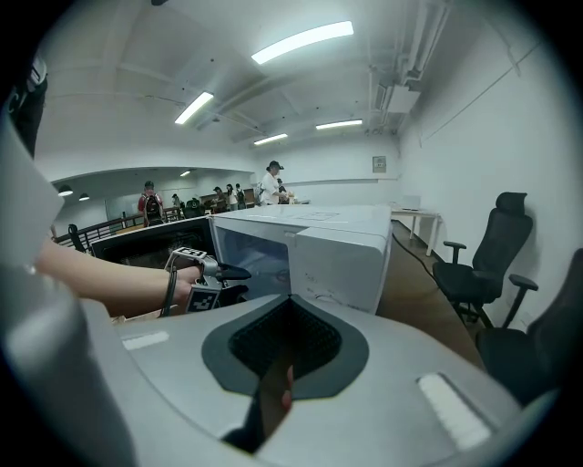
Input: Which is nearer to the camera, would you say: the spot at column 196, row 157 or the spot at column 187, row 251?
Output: spot at column 187, row 251
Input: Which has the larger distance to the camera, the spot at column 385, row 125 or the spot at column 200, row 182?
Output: spot at column 200, row 182
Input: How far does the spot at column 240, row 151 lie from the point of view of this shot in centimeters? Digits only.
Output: 491
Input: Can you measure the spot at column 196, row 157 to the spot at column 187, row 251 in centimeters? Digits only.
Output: 491
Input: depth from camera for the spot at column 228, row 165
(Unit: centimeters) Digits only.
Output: 463
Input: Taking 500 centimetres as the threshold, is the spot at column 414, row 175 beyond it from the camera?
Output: no
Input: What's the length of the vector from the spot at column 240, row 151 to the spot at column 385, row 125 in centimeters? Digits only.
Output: 532
